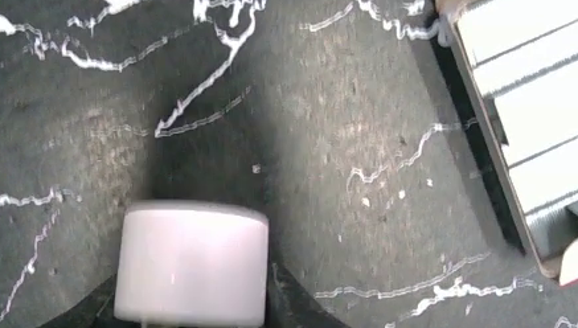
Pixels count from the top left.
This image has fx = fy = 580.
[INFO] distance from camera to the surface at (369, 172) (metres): 0.149
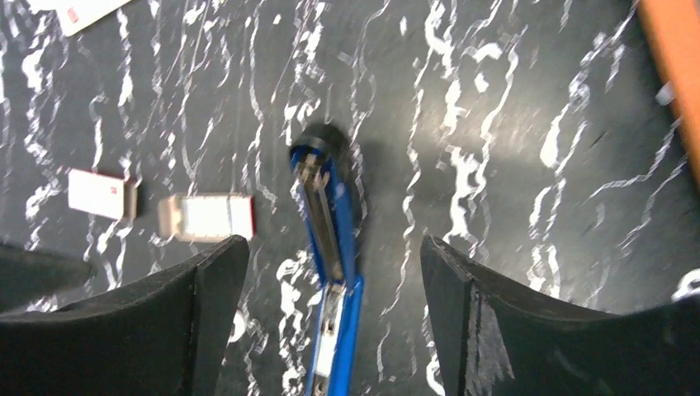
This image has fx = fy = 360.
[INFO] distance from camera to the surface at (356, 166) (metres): 0.282
